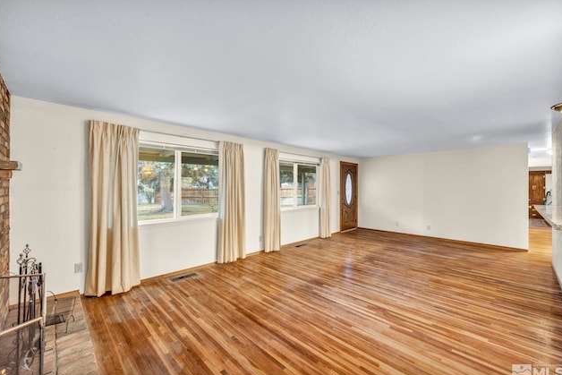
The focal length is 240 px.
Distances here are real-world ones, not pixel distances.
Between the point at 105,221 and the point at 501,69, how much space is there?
4.29 m

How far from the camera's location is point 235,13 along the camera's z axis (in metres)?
1.31

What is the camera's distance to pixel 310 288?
129 inches

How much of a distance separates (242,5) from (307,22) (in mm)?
373

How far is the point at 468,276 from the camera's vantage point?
376 centimetres

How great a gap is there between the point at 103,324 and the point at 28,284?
0.84m

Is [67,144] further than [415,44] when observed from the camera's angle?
Yes

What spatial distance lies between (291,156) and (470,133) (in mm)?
3416

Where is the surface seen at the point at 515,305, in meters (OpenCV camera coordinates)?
(2.69, 1.35, 2.80)

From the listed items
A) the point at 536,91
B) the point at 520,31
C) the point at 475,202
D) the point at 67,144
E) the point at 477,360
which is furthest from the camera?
the point at 475,202

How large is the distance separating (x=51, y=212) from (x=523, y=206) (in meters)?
8.08

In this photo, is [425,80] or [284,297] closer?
[425,80]

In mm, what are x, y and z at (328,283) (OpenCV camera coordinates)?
(680, 1362, 3470)

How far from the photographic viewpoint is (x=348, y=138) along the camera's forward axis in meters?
4.68

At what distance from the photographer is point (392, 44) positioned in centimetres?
160

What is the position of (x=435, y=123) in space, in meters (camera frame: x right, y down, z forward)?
(2.30, -0.94, 3.65)

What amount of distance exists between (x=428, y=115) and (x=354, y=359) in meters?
2.98

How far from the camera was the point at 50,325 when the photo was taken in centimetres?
208

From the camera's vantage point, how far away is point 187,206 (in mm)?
4063

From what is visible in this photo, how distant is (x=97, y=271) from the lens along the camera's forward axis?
2.98 m

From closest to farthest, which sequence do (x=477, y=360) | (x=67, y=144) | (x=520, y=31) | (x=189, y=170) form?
(x=520, y=31), (x=477, y=360), (x=67, y=144), (x=189, y=170)

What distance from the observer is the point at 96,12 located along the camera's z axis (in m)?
1.30

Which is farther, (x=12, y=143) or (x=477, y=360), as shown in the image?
(x=12, y=143)
